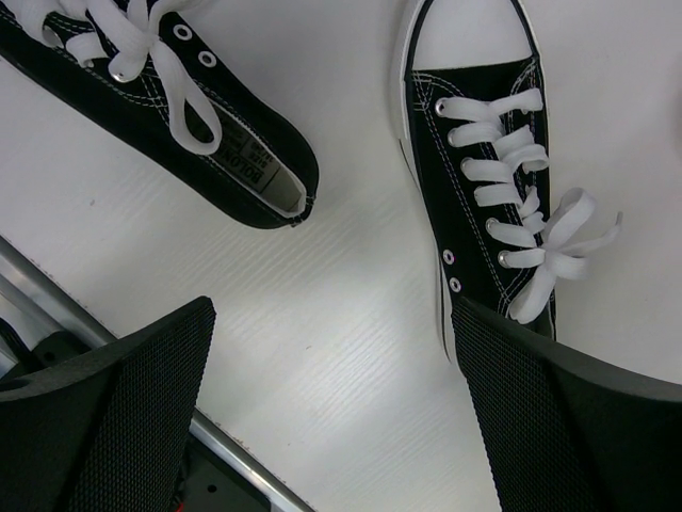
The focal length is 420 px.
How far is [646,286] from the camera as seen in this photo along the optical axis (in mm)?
305

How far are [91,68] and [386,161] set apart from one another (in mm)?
162

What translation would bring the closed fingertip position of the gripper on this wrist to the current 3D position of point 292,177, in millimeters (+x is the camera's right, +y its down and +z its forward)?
(-19, -55, 41)

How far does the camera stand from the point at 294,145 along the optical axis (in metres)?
0.219

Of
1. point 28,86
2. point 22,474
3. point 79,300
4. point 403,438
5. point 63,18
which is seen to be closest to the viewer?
point 22,474

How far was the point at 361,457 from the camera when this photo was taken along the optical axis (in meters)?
0.310

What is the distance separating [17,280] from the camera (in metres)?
0.253

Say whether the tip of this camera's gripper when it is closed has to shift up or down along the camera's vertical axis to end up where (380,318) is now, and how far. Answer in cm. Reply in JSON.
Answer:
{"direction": "down", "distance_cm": 2.3}

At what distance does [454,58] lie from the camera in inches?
8.44

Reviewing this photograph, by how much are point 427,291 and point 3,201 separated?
26.8 cm

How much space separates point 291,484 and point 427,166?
9.72 inches

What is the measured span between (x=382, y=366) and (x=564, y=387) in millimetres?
220

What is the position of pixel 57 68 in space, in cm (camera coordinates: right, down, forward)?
(-13.1, -8.7, 19.0)

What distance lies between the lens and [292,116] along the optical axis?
25.1cm

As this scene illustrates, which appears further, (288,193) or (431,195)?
(431,195)

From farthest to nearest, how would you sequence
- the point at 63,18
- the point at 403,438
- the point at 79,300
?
the point at 403,438, the point at 79,300, the point at 63,18

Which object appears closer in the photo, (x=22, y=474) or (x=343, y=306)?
(x=22, y=474)

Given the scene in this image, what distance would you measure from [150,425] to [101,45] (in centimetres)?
14.4

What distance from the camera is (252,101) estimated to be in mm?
213

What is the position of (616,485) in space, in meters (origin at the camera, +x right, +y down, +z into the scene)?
(0.046, 0.038, 0.069)

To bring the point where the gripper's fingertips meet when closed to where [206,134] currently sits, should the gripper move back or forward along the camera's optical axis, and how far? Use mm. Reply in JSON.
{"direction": "forward", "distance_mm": 35}

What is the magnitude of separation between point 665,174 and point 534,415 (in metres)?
0.281

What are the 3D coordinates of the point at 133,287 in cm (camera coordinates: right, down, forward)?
(-13.2, 1.8, 26.4)

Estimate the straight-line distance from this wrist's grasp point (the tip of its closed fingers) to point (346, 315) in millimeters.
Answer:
136

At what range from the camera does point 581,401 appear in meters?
0.076

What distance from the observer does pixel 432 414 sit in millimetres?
308
